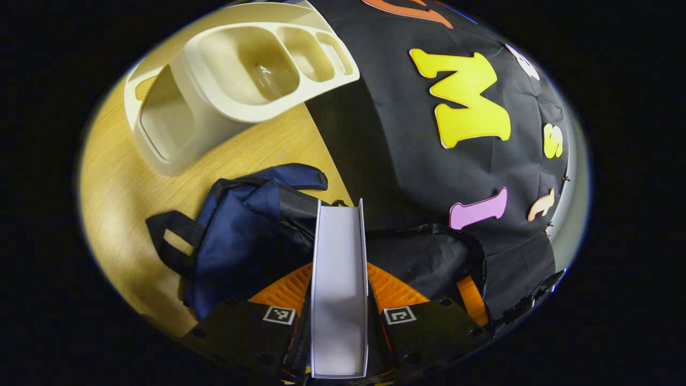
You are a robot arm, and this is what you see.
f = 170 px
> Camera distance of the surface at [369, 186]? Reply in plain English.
From where the picture was taken, the surface at [369, 186] is about 22.1 in away.
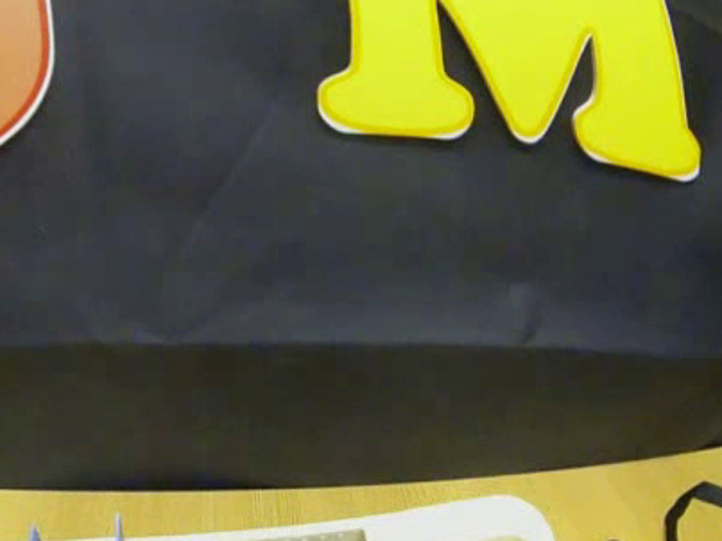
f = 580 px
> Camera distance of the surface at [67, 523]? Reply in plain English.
From where the picture was taken, the surface at [67, 523] is about 16.0 in away.
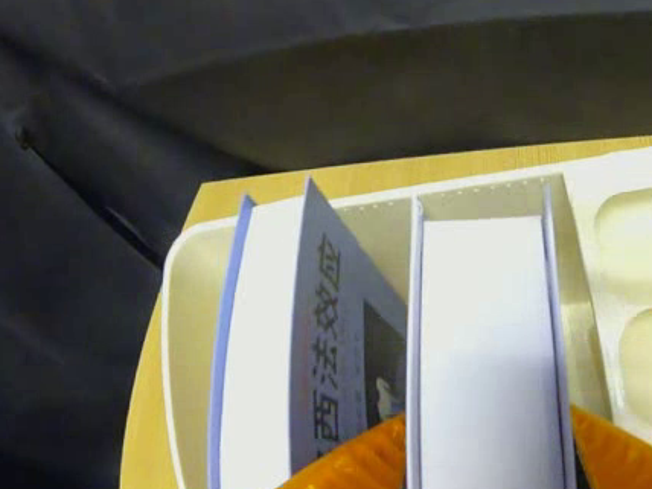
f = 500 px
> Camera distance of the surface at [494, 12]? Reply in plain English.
From where the picture was taken, the surface at [494, 12] is about 13.5 in away.
